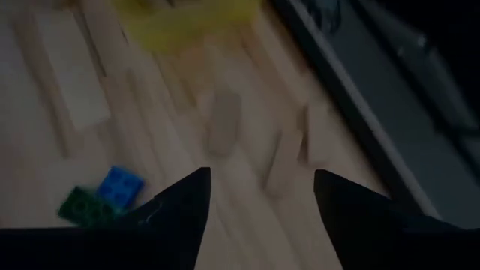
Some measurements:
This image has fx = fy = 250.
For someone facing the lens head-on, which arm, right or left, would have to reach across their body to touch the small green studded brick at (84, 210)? left
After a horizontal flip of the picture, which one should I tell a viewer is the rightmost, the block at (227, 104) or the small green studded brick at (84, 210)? the small green studded brick
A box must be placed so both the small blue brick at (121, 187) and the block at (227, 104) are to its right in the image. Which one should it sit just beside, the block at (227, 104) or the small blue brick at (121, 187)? the small blue brick
